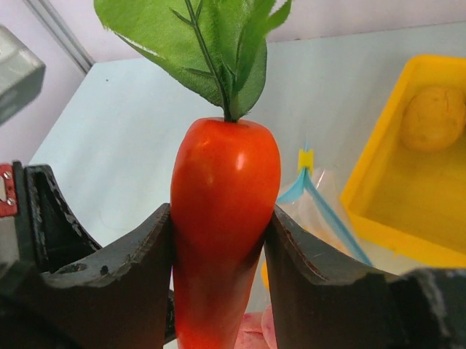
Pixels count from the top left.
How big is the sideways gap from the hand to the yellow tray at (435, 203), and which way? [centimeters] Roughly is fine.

Taken left-right from the claw, the yellow tray at (435, 203) is located 23 centimeters to the right.

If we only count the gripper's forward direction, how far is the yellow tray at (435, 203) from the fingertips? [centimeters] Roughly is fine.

Counting only the direction the gripper points, the yellow tray at (435, 203) is ahead of the jaw tips by 11 centimeters.

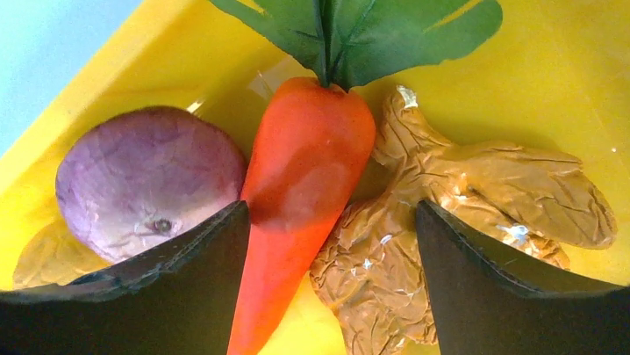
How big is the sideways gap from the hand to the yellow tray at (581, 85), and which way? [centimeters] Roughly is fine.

Taken left-right from the claw, the yellow tray at (581, 85) is located 9 centimeters to the right.

